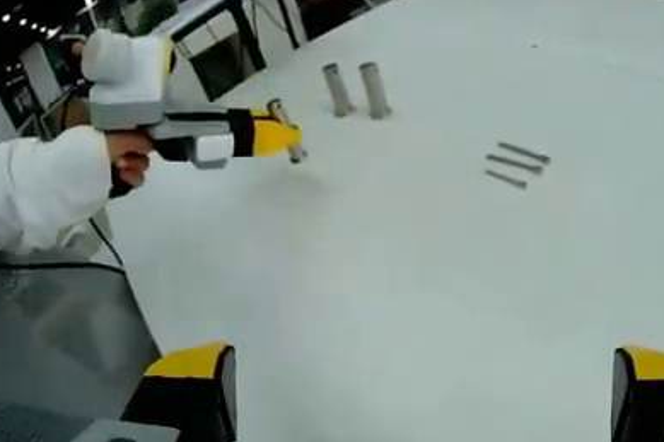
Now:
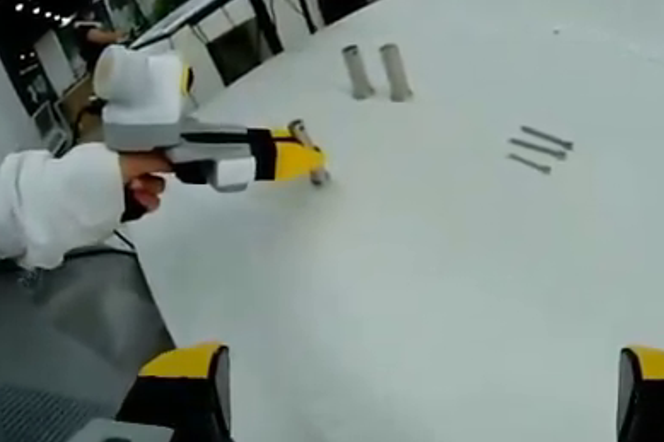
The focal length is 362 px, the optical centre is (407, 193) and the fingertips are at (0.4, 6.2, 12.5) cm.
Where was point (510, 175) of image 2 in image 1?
[489, 191]
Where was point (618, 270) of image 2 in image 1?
[600, 279]
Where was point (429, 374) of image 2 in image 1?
[414, 383]
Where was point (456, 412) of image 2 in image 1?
[443, 419]
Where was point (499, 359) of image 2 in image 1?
[484, 368]
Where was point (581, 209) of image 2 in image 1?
[559, 221]
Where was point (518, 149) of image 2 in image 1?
[495, 165]
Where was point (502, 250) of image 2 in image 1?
[481, 263]
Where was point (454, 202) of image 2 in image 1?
[433, 218]
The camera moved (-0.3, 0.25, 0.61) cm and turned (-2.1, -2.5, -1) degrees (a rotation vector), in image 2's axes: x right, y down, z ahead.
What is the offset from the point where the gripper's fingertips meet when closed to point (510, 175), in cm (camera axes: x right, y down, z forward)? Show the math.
Same point in image 1: (489, 191)
Lens distortion: small
With the camera's turn undone = (489, 191) rotated by (2.1, 2.5, 1) degrees = (506, 179)
Disparity in x = 506 - 510 = -4 px, too small to triangulate
Depth: about 27.8 cm
Right of the camera: about 8.2 cm
Down from the camera: about -1.4 cm
From the fingertips = (right, down, depth) - fingertips = (8.2, -1.4, 27.8) - (0.4, 6.2, 12.5) = (7.8, -7.6, 15.3) cm
Between the fingers? no
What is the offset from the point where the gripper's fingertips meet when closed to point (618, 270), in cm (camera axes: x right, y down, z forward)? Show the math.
Same point in image 1: (600, 279)
Lens distortion: too large to triangulate
Depth: about 19.7 cm
Right of the camera: about 13.3 cm
Down from the camera: about 4.9 cm
From the fingertips = (right, down, depth) - fingertips = (13.3, 4.9, 19.7) - (0.4, 6.2, 12.5) = (12.9, -1.3, 7.2) cm
Between the fingers? no
